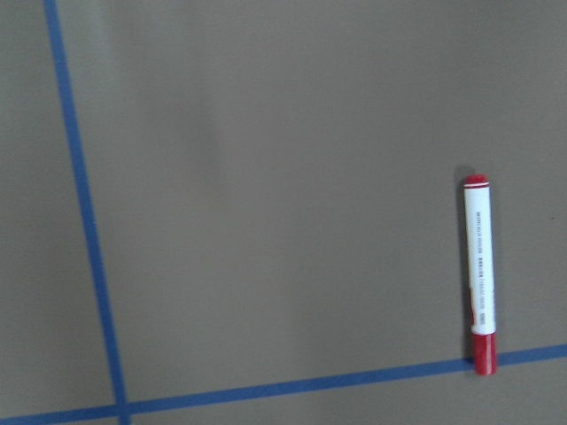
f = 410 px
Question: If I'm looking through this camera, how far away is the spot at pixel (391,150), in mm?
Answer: 300mm

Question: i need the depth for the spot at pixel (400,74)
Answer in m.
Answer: 0.294m

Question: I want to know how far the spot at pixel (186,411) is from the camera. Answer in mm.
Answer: 326mm

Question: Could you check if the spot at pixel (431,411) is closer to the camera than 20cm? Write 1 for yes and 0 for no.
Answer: 0

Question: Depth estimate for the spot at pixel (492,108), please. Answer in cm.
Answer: 29.5cm

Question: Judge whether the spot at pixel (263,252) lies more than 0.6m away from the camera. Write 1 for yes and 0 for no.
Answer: 0

